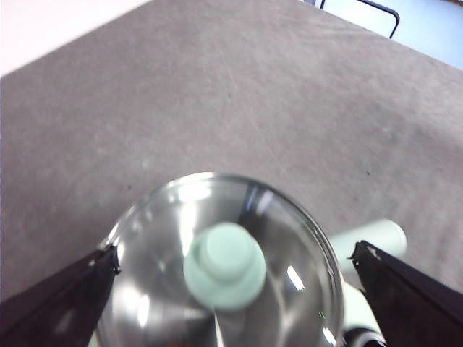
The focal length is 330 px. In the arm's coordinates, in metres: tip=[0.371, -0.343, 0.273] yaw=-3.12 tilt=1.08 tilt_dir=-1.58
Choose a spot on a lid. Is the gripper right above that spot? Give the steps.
Lid: at (218, 268)
Where the gripper would land: (231, 332)
Error right in the image ≈ -0.009 m
Error up in the image ≈ 0.021 m
Image right, in the arm's axes = (cos(yaw), sin(yaw)) = (cos(-3.12), sin(-3.12)) = (-1.000, -0.022)
Image up, in the arm's axes = (-sin(yaw), cos(yaw)) = (0.022, -1.000)
Move = error right * image right + error up * image up = -0.009 * (-1.000, -0.022) + 0.021 * (0.022, -1.000) = (0.009, -0.021) m
New position = tip + move = (0.371, -0.343) + (0.009, -0.021) = (0.380, -0.364) m
Length of the move = sqrt(0.009^2 + (-0.021)^2) = 0.023 m
Lined up (within 0.02 m)? 0.023 >= 0.02, so no
